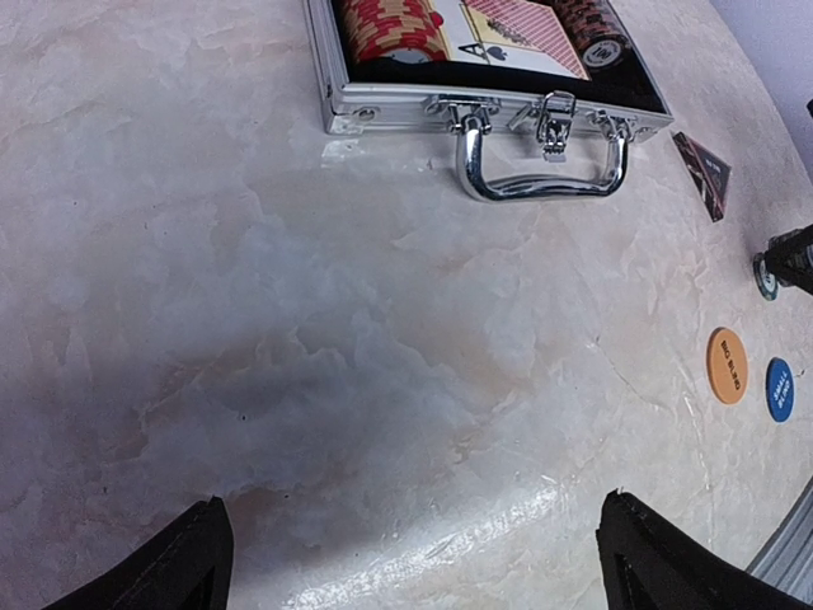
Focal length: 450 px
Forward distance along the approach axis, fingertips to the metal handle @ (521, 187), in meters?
Roughly 0.141 meters ahead of the tips.

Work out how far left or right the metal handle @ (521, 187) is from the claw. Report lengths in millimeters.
Probably 52 millimeters to the right.

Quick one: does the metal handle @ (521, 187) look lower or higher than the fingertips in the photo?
In the photo, the metal handle @ (521, 187) appears higher than the fingertips.

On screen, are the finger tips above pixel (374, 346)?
No.

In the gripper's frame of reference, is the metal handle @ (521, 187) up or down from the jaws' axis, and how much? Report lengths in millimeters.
Move 49 millimeters up.

